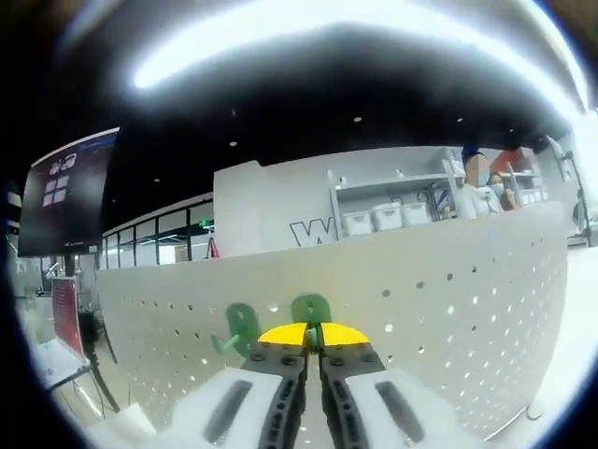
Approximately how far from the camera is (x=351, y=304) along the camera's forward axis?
0.119 metres

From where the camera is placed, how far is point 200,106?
156.7 cm

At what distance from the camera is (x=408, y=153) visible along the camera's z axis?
8.575 feet

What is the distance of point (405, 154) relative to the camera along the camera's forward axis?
261.7cm

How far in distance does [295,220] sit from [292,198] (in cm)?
30.7

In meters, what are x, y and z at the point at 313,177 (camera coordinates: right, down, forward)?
(0.040, -0.737, 2.715)

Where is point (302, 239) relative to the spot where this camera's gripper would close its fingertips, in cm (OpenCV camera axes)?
(-12.1, 7.9, 247.6)

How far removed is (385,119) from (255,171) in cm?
195.2

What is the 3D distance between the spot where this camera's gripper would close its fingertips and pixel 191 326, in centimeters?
11.6

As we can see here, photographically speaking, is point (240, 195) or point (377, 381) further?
point (240, 195)

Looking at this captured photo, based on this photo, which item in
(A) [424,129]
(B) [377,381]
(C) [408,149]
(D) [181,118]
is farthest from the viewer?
(C) [408,149]

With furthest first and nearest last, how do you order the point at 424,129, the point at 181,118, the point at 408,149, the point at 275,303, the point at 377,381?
the point at 408,149 > the point at 424,129 > the point at 181,118 > the point at 275,303 > the point at 377,381

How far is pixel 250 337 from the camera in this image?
12.4 centimetres

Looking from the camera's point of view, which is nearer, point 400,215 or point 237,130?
point 400,215

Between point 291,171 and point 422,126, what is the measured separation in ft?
6.812

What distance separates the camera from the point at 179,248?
3.409m

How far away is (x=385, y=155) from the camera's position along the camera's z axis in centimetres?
264.4

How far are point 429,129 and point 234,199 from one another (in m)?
3.074

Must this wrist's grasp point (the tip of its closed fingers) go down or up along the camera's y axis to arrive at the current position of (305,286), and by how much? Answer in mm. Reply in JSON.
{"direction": "up", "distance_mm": 18}

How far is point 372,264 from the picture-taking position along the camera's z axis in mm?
121

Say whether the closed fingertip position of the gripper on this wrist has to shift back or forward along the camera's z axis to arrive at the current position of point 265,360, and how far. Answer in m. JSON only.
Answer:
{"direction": "back", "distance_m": 0.049}

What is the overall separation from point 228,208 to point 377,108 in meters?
2.387

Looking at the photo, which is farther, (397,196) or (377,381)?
(397,196)

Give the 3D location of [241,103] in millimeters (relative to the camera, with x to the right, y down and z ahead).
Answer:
(-736, -1344, 1696)

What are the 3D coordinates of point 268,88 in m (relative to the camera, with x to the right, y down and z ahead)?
(-0.423, -1.420, 1.583)

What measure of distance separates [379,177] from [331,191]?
3.277ft

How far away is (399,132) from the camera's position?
7.806 ft
